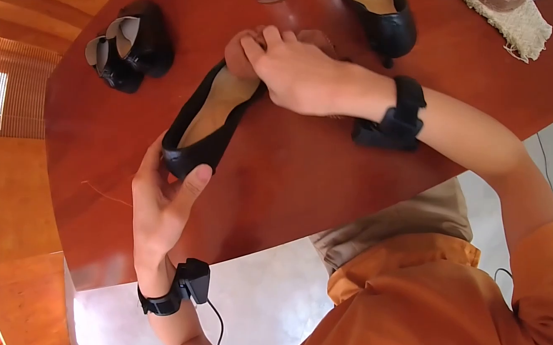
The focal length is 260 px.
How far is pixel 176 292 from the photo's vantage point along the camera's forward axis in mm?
260

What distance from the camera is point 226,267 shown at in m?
1.183

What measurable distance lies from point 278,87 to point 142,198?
16.2 centimetres

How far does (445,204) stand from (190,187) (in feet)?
1.553

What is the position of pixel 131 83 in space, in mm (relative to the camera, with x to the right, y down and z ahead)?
(-271, -170, 409)

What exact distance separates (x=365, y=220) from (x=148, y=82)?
1.612 ft

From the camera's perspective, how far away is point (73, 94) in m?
0.434

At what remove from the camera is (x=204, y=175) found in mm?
221

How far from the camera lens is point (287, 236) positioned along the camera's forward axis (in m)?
0.342

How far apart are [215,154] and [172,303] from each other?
18.0 cm

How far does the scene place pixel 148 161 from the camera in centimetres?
21.9

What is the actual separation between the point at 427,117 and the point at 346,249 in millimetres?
353

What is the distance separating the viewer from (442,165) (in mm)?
259

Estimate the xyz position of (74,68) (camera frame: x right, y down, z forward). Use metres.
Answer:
(-0.480, -0.257, 0.436)

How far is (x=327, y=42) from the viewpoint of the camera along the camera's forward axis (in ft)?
0.950

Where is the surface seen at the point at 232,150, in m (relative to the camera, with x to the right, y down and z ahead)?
(-0.064, -0.032, 0.369)

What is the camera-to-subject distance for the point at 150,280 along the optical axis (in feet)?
0.747
